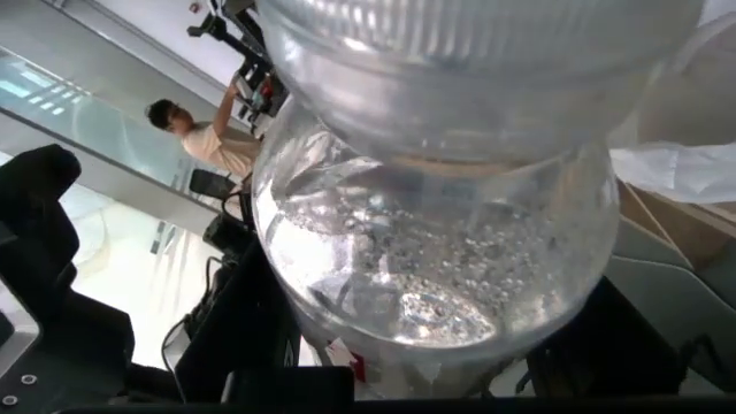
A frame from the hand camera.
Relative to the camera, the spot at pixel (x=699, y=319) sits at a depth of 82.3 cm.
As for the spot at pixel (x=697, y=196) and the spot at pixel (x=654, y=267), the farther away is the spot at pixel (x=654, y=267).
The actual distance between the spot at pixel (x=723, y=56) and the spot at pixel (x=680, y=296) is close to 64.1 cm.
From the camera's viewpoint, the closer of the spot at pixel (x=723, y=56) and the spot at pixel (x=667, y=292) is the spot at pixel (x=723, y=56).
